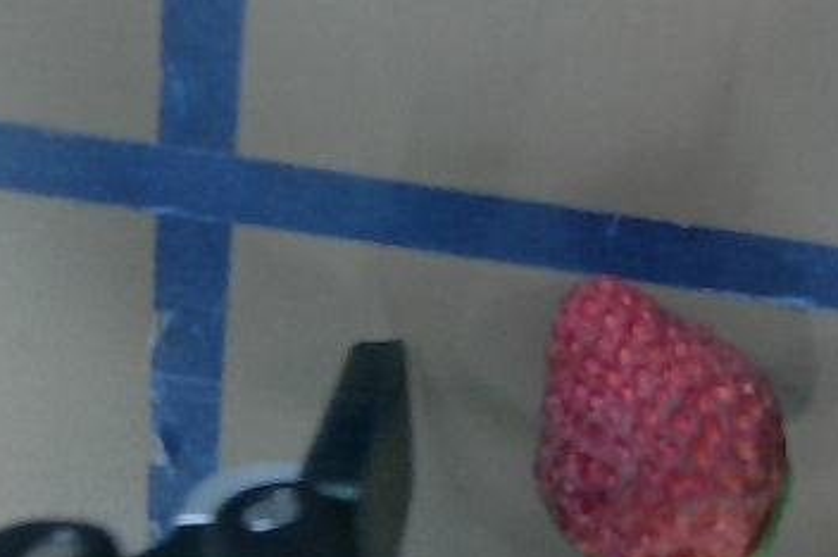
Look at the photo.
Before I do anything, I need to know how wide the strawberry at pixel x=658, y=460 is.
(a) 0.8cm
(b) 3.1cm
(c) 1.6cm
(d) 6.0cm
(b)
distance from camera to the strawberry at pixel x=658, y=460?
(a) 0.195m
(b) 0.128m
(b)
